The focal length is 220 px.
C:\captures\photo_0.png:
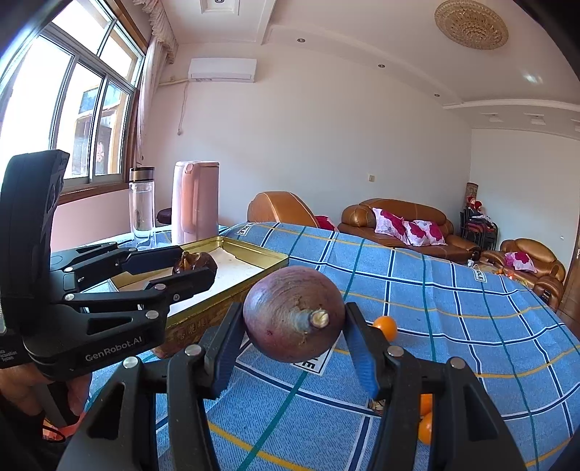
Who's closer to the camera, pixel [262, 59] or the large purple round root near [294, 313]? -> large purple round root near [294, 313]
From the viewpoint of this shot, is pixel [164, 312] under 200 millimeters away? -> yes
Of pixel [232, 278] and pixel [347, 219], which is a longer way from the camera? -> pixel [347, 219]
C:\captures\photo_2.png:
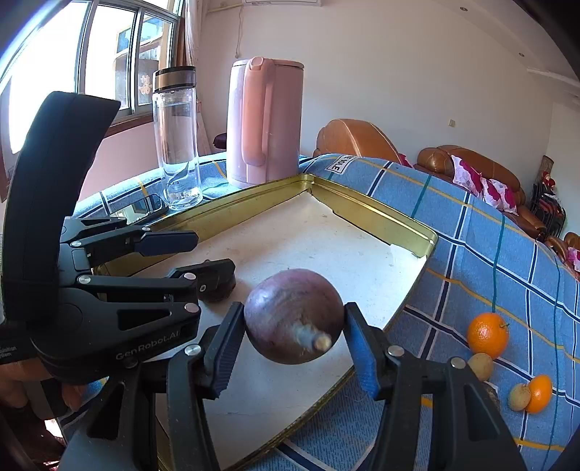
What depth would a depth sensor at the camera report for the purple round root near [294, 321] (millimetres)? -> 89
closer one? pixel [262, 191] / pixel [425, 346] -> pixel [425, 346]
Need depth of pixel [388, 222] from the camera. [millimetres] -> 240
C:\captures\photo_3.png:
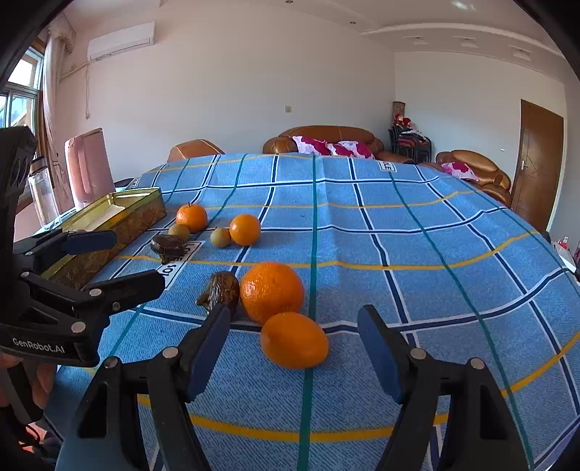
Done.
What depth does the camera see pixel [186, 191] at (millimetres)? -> 424
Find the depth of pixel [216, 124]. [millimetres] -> 2191
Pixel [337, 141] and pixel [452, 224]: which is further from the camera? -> pixel [337, 141]
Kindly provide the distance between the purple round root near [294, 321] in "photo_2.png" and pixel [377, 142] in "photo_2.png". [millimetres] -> 1274
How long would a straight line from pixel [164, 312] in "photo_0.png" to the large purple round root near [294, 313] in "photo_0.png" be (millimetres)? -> 72
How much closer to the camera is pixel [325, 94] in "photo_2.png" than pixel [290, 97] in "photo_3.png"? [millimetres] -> 603
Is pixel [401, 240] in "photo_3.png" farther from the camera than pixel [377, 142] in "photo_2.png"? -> no
